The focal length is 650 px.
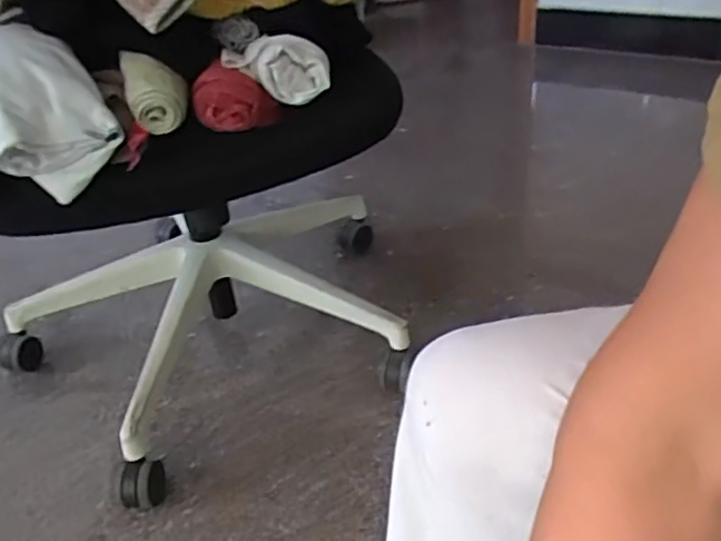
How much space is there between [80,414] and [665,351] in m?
0.98

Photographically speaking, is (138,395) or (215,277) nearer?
(138,395)

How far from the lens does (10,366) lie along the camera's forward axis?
1137 mm

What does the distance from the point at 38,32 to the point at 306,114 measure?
0.28 meters

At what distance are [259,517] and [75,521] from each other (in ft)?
0.82

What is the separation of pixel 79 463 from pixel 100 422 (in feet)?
0.25

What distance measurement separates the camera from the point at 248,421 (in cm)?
98.2

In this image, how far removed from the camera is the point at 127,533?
0.84 metres

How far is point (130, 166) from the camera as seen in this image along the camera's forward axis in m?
0.68

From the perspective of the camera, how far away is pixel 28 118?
613 millimetres

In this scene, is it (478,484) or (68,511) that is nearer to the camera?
(478,484)

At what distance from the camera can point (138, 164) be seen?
683 millimetres

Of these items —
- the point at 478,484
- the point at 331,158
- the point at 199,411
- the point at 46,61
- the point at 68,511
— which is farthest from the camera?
the point at 199,411

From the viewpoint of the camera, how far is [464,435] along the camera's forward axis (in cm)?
35.6

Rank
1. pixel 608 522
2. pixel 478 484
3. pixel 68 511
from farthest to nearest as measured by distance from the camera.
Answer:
pixel 68 511 > pixel 478 484 > pixel 608 522

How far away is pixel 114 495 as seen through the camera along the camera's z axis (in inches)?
33.19

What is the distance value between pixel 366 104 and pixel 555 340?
0.47 metres

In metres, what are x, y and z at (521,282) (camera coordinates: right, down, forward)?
(0.314, 0.023, 1.277)

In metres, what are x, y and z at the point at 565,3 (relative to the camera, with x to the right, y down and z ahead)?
(0.835, -1.083, 2.661)

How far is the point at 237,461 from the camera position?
92.2cm

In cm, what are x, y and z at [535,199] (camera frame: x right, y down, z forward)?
(38.4, -15.5, 143.4)

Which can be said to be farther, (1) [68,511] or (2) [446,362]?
(1) [68,511]

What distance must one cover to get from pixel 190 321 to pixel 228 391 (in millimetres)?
205
